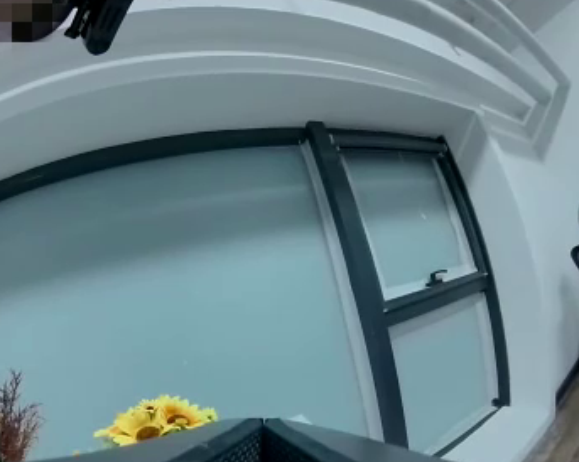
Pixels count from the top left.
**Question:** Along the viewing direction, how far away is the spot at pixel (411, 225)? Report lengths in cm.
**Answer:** about 127.4 centimeters

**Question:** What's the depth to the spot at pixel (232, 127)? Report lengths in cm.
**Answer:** about 106.0 centimeters

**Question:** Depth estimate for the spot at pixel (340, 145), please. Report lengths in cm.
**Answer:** about 120.8 centimeters

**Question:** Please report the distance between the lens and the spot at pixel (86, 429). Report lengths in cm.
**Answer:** about 53.8 centimeters

